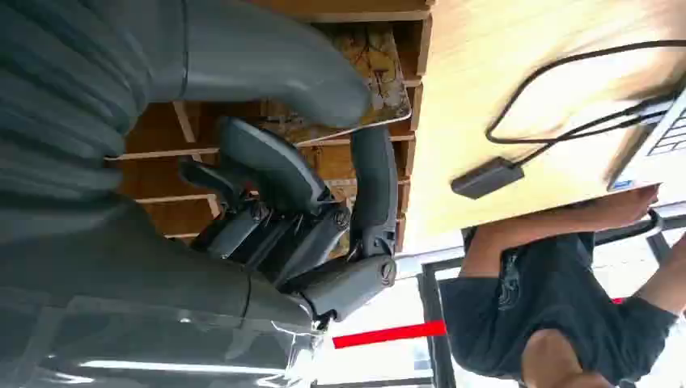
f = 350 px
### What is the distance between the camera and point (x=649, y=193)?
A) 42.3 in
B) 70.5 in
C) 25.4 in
C

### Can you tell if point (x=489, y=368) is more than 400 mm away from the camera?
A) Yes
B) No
A

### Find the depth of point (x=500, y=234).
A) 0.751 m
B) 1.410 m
A

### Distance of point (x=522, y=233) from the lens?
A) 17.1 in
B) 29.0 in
B

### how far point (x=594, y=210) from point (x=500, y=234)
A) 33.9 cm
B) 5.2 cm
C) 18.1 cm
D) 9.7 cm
C

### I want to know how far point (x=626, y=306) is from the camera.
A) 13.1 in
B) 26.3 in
B

